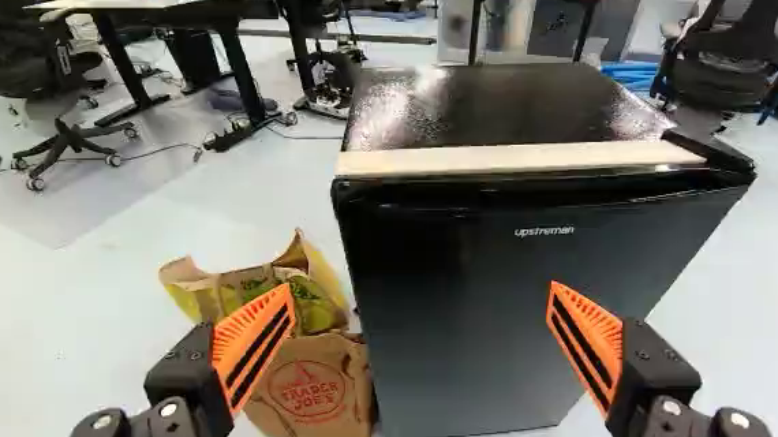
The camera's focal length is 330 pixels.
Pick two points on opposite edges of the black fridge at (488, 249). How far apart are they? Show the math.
Real size ≈ 44.2 cm
Edges: (347, 256), (705, 239)
Size in the image = √((705 - 347)² + (256 - 239)²) = 358 px
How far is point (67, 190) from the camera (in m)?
1.638
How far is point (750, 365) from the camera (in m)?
0.936
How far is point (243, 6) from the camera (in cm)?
157.9
